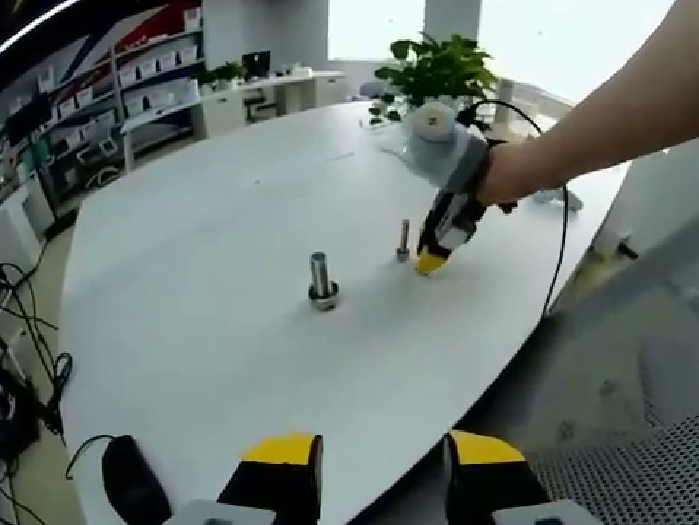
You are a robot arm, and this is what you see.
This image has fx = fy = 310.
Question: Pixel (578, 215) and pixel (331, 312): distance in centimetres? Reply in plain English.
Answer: Straight-line distance, pixel (578, 215) to pixel (331, 312): 58.6 cm.

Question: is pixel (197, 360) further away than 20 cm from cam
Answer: yes

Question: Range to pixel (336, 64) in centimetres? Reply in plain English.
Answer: The distance from the camera to pixel (336, 64) is 374.5 cm.

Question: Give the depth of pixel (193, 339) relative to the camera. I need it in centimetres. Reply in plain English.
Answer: Pixel (193, 339) sits 33.1 cm from the camera.

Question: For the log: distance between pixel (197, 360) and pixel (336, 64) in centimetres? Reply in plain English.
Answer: The distance of pixel (197, 360) from pixel (336, 64) is about 451.2 cm.

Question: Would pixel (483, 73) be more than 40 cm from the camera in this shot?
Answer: yes

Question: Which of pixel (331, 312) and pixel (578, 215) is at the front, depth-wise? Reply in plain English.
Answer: Comparing how far pixel (331, 312) and pixel (578, 215) are from the camera, the nearer is pixel (331, 312).

